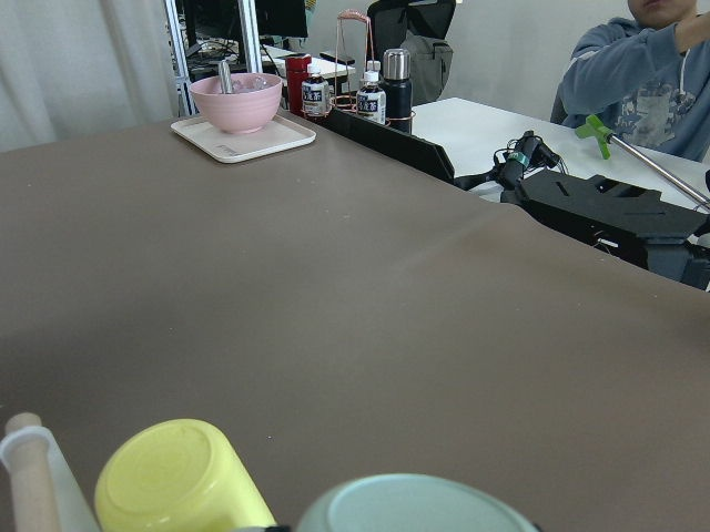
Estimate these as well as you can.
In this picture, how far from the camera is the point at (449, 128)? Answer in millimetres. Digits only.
1439

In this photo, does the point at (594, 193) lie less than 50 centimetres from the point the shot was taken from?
No

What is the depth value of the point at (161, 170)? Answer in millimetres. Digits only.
951

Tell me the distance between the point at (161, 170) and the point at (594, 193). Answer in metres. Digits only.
0.741

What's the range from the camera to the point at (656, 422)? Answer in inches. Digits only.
16.7

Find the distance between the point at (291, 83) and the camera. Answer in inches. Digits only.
49.3

